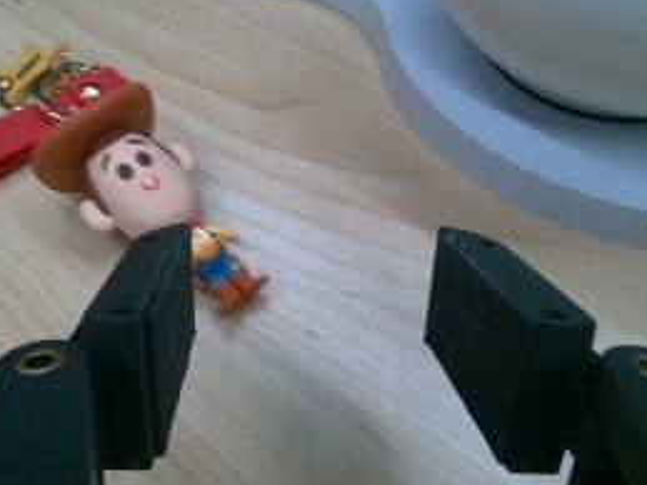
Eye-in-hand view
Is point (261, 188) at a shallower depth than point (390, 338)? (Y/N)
N
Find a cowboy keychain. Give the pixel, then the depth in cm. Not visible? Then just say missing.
(141, 186), 14 centimeters
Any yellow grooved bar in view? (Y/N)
N
